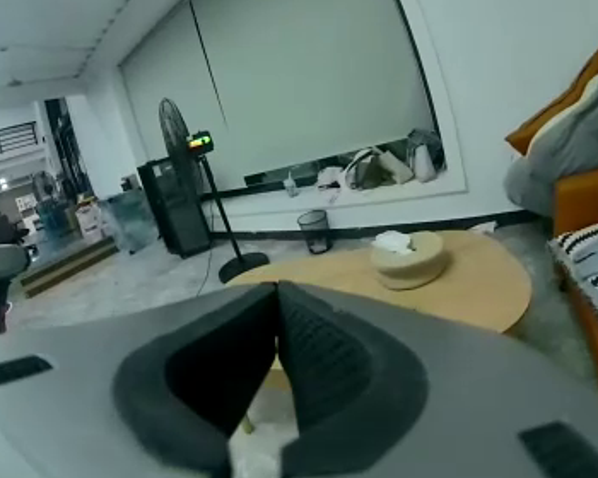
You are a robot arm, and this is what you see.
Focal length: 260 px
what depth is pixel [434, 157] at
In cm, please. ~148 cm
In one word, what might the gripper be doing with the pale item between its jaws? Grasping
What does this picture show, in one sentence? It shows a gripper's view of an indoor lounge area with a wooden table, a standing fan and a large window covered by a pale blind.
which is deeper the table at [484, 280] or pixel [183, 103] pixel [183, 103]
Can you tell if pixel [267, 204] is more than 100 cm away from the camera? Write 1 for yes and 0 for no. 1
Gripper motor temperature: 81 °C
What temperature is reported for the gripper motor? 81 °C
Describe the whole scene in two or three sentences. A dark gripper fills the bottom of the view, in front of a light wooden table with a round tissue holder on it. Behind the table are a black standing fan, a small mesh bin and a wide window with a pale blind and assorted items on its sill. Part of an orange seat with cushions is at the right, and a cluttered area stretches off to the left.
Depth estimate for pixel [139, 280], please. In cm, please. ~231 cm
